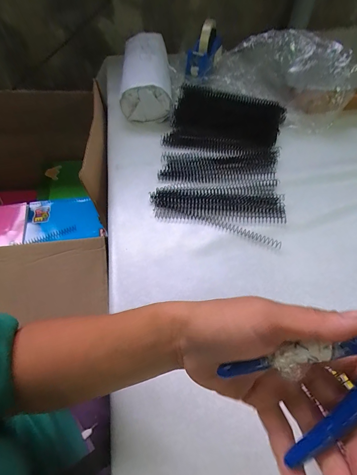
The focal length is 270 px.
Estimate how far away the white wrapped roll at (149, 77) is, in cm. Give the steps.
Edge pixels: (145, 32), (144, 122)
Physical size ~ 21.1 cm
Size in the image = sqrt((145 - 144)**2 + (122 - 32)**2) = 90 px
Distance = focal length * physical size / size in the image = 270 * 21.1 / 90 = 63.3 cm
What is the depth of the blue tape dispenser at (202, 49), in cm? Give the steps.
Edge pixels: (215, 21), (185, 76)
Physical size ~ 15.2 cm
Size in the image = sqrt((215 - 185)**2 + (76 - 21)**2) = 63 px
Distance = focal length * physical size / size in the image = 270 * 15.2 / 63 = 65.1 cm
